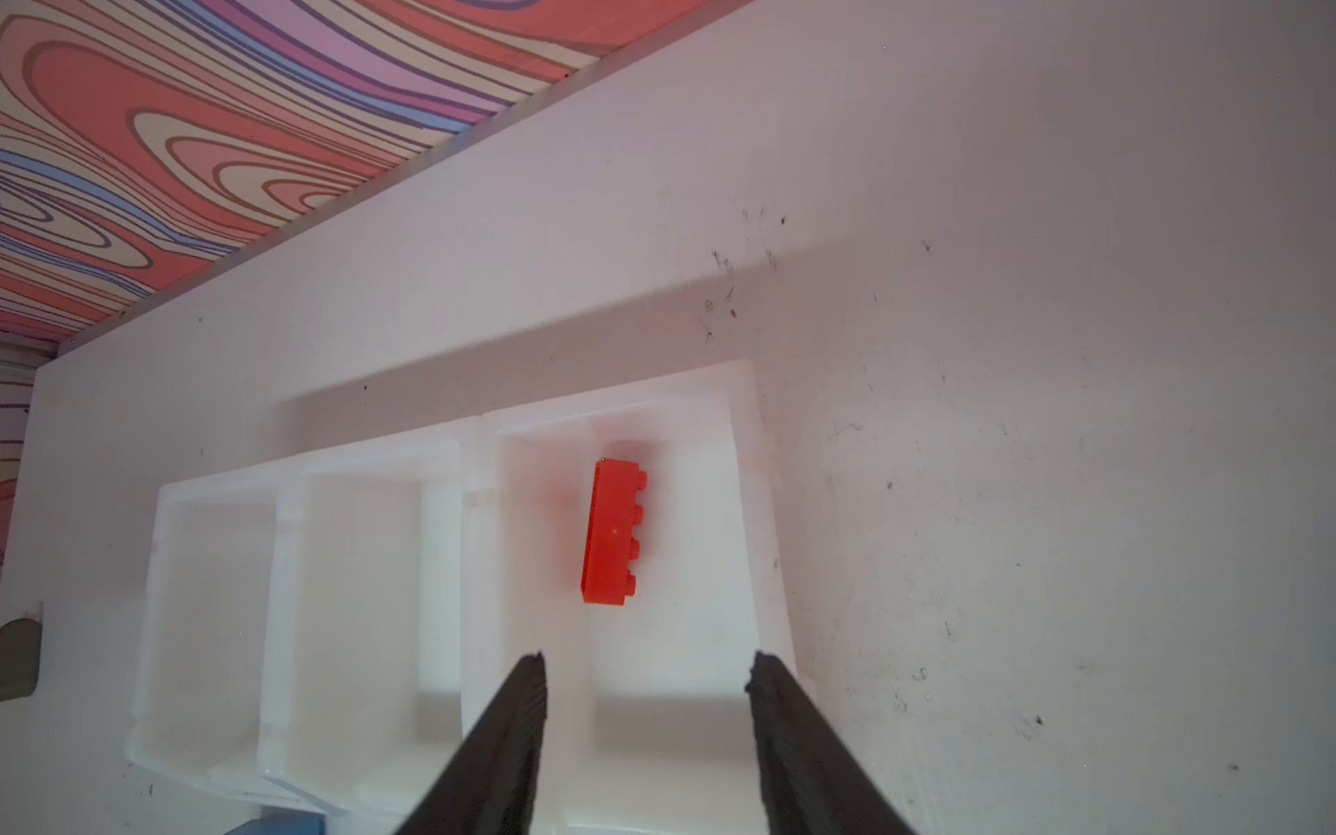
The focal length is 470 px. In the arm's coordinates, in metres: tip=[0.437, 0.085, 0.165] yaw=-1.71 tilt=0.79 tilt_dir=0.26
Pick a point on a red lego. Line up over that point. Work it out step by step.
Red lego: at (619, 479)
Where the gripper would land: (749, 597)
Error right in the picture: about -0.054 m
Error up in the picture: about 0.053 m
Picture right, in the arm's axes = (cos(yaw), sin(yaw)) = (cos(-1.71), sin(-1.71)) = (-0.139, -0.990)
Picture up, in the arm's axes = (-sin(yaw), cos(yaw)) = (0.990, -0.139)
Move = error right * picture right + error up * picture up = -0.054 * (-0.139, -0.990) + 0.053 * (0.990, -0.139) = (0.060, 0.046) m
Target = tip + move = (0.437, 0.085) + (0.060, 0.046) = (0.497, 0.131) m
Length of the move = sqrt(0.060^2 + 0.046^2) = 0.076 m
Lined up to begin with (within 0.02 m)? 0.076 >= 0.02, so no
